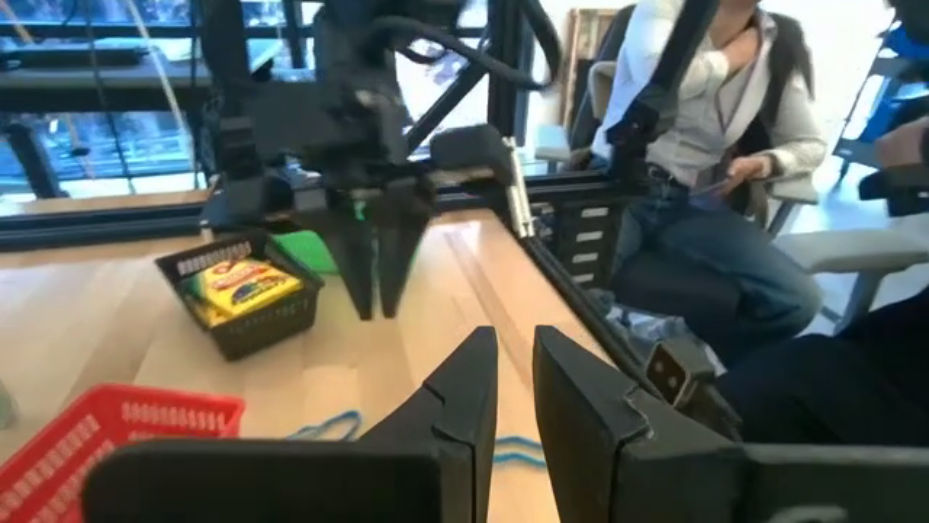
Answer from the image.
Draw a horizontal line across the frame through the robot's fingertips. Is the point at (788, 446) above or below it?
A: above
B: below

B: below

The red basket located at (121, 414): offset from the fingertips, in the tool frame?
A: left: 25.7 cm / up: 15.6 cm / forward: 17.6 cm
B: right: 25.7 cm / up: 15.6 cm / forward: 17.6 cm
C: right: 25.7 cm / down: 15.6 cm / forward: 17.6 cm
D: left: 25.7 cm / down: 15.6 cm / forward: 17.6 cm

D: left: 25.7 cm / down: 15.6 cm / forward: 17.6 cm

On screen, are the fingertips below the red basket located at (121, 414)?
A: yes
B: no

B: no

